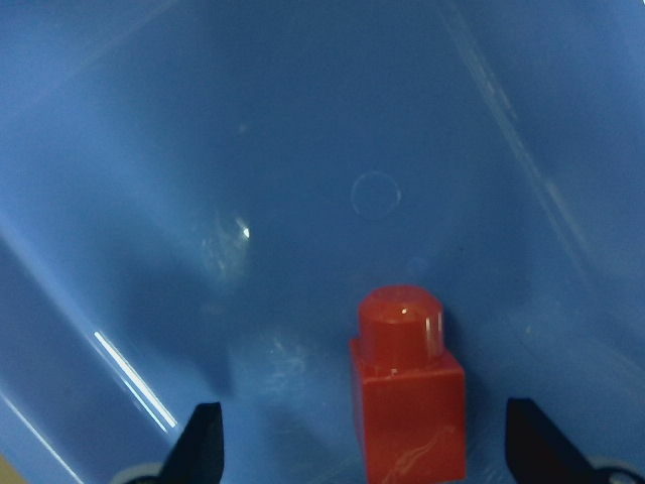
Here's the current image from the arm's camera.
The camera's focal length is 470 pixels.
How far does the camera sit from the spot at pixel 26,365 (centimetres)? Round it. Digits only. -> 14
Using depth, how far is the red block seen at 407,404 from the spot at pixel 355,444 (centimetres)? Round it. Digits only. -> 5
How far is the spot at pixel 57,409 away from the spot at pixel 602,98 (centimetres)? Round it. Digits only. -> 20
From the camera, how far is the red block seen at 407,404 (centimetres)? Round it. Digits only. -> 14
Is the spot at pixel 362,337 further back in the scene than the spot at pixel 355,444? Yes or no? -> no
